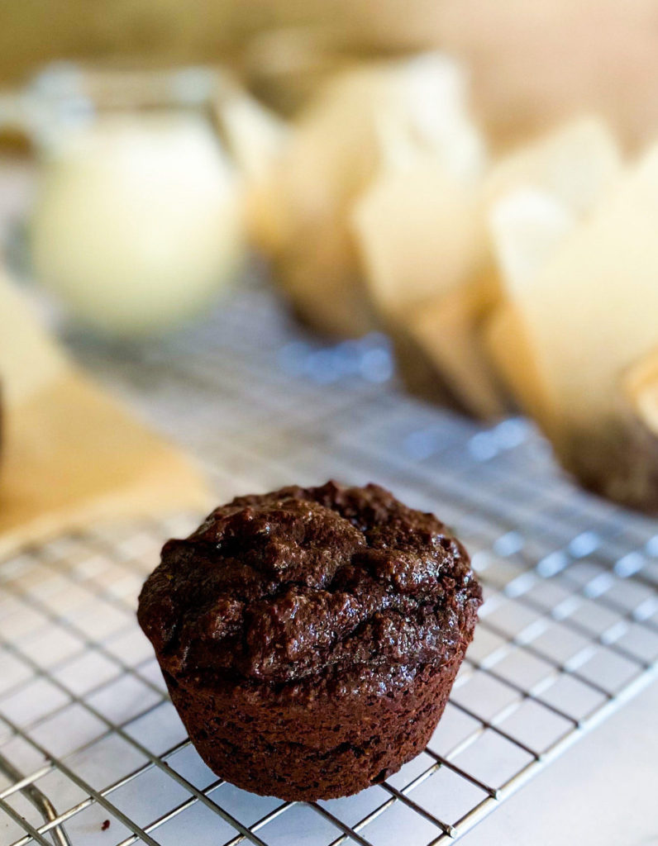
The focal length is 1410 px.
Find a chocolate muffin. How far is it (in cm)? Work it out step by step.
Location: (311, 637)
Endpoints: (174, 703), (465, 558)
Apparent span = sqrt((465 - 174)**2 + (703 - 558)**2) = 325 px
True span ~ 6.7 cm
Distance = focal length * true span / apparent span = 1410 * 6.7 / 325 = 29.1 cm
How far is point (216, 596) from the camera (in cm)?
28.8
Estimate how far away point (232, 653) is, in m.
0.28
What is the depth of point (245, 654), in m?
0.28
